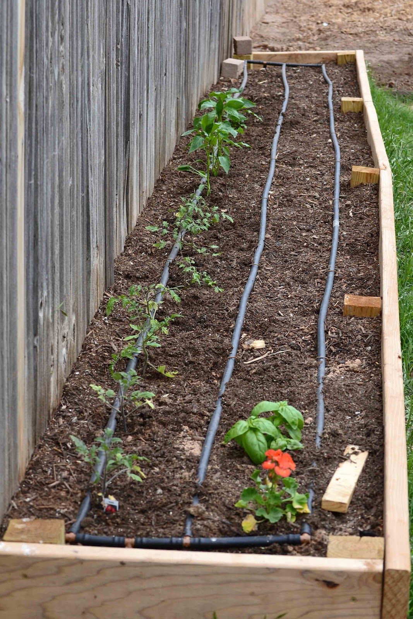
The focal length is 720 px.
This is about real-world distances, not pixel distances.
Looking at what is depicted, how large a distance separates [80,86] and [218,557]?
1955 mm

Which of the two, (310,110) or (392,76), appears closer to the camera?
(310,110)

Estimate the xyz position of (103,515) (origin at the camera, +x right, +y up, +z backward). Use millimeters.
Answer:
(-331, -664, -2303)

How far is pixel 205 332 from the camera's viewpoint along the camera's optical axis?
135 inches

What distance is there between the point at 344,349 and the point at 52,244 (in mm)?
1411

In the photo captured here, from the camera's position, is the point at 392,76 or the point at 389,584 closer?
the point at 389,584

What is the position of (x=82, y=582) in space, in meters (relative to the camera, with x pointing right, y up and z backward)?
(-0.36, -0.79, -2.07)

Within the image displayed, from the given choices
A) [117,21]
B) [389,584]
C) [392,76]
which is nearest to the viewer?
[389,584]

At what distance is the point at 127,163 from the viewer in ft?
13.1

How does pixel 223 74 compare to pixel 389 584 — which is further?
pixel 223 74

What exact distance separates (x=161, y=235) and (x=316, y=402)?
1.75 meters

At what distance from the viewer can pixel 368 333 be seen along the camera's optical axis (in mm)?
3342

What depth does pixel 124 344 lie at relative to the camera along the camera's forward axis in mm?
3277

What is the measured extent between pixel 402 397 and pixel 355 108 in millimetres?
4415

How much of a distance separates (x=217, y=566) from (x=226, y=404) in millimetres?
935

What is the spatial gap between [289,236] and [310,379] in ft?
4.86

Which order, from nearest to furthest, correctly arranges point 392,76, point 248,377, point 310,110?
point 248,377 < point 310,110 < point 392,76

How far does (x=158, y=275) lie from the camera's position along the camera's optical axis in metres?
3.85

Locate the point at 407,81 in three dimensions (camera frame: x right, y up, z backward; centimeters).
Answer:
(276, 314, -983)

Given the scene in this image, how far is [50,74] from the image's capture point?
8.36 ft

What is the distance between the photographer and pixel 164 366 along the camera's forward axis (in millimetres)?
3082

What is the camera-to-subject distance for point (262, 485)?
7.58 feet

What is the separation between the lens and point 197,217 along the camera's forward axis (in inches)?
178
